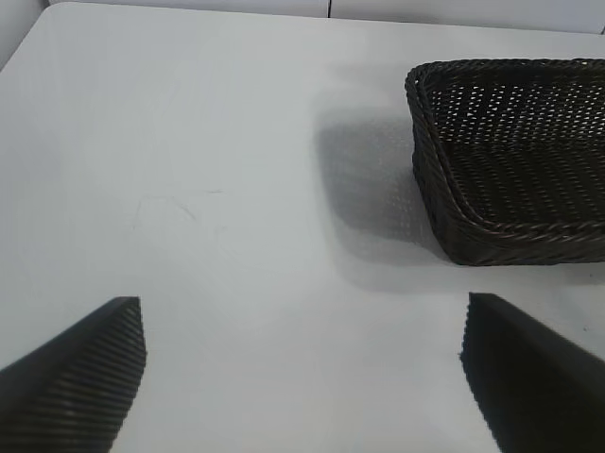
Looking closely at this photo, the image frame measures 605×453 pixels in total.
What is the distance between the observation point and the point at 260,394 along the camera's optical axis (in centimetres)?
34.5

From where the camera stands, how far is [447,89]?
47.2cm

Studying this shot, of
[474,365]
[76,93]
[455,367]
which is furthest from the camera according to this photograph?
[76,93]

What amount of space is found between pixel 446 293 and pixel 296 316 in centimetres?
12.9

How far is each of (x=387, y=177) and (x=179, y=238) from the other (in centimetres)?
21.3

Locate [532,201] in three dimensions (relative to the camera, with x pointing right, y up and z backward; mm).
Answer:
(214, 12, -469)

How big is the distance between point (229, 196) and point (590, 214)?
0.339 metres

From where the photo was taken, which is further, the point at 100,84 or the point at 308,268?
the point at 100,84

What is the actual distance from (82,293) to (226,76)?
12.20 inches

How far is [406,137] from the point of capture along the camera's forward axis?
53.8 centimetres

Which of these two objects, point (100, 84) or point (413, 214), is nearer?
point (413, 214)

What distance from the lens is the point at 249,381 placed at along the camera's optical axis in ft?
1.149

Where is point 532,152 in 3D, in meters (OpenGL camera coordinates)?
(0.237, 0.066, -0.519)

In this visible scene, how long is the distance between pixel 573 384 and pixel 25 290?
0.401 metres

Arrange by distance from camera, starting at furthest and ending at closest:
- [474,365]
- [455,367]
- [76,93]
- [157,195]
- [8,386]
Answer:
[76,93]
[157,195]
[455,367]
[474,365]
[8,386]

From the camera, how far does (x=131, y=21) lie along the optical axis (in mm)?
643

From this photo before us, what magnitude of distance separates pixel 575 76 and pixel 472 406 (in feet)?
1.089

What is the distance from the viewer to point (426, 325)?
1.284 feet

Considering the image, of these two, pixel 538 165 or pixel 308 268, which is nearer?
pixel 308 268

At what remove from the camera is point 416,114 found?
1.423 ft

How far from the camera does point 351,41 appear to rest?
65.0 centimetres

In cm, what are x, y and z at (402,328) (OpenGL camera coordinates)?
(7.4, -9.1, -38.7)

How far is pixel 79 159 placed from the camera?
1.578 feet
